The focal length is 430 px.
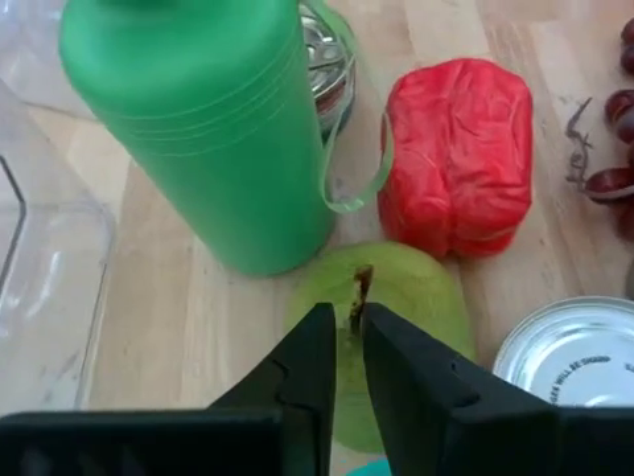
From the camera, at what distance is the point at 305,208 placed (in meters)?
0.185

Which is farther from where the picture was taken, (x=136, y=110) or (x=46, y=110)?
(x=46, y=110)

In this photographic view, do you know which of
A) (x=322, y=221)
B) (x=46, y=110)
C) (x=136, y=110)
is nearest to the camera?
(x=136, y=110)

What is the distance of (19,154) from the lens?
287mm

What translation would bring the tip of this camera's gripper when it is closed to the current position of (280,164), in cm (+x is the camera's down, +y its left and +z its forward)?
(-4.6, 2.0, 4.1)

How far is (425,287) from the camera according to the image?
159 millimetres

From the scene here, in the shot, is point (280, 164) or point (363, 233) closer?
point (280, 164)

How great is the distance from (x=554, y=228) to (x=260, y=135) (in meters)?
0.162

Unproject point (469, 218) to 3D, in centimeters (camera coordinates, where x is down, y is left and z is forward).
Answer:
(-0.8, -6.0, 17.0)

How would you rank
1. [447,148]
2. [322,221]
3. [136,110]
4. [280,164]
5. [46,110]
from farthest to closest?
[46,110], [322,221], [447,148], [280,164], [136,110]

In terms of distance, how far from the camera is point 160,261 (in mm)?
236

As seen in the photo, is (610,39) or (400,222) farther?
(610,39)

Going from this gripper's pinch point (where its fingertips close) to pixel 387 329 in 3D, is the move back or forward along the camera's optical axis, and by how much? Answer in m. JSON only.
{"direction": "back", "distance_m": 0.021}

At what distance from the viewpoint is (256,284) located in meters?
0.223

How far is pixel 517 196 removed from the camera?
166 mm

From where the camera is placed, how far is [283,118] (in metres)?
0.137

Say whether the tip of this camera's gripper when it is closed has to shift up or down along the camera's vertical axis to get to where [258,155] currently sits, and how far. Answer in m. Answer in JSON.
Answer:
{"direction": "up", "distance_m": 0.047}

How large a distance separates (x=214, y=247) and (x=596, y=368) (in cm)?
16.3

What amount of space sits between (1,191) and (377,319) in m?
0.287

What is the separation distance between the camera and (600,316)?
0.164 metres

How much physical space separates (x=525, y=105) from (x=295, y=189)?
10.1 centimetres

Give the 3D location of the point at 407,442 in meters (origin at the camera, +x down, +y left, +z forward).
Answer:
(0.036, -0.016, 0.075)

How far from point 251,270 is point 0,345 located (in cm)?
14.5

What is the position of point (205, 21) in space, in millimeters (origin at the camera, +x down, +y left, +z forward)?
(-54, 28, 107)

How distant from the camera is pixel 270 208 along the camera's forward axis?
0.167 metres

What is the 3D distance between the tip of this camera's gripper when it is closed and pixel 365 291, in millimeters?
34

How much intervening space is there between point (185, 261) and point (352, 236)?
92mm
